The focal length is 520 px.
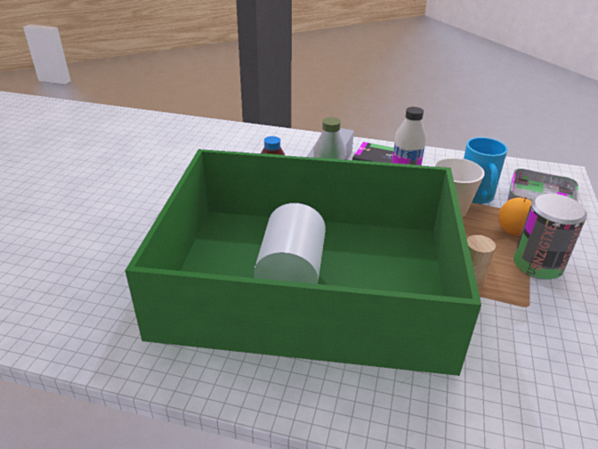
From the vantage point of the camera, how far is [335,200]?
853 mm

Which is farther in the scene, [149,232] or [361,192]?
[361,192]

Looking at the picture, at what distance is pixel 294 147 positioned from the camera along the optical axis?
1.10 metres

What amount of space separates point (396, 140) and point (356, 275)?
0.28 metres

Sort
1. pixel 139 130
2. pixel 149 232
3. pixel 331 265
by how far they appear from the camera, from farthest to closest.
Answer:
pixel 139 130, pixel 331 265, pixel 149 232

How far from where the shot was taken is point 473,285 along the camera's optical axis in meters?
0.58

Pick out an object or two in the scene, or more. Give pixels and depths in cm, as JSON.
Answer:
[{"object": "can", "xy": [549, 236], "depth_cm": 72.6}, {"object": "mug", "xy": [292, 245], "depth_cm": 65.7}]

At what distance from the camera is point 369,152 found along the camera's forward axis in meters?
1.04

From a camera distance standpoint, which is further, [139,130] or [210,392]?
[139,130]

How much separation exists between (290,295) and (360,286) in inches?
7.60

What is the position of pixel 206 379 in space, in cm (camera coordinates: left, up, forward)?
(11.0, -18.5, 62.1)

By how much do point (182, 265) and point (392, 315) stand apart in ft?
1.13

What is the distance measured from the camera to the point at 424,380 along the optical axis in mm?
623

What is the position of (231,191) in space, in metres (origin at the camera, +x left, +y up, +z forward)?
(0.112, 0.056, 0.867)

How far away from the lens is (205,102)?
9.399 feet

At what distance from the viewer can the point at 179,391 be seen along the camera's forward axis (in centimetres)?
60.6

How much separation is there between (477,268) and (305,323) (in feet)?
0.91

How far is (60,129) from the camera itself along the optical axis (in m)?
1.16
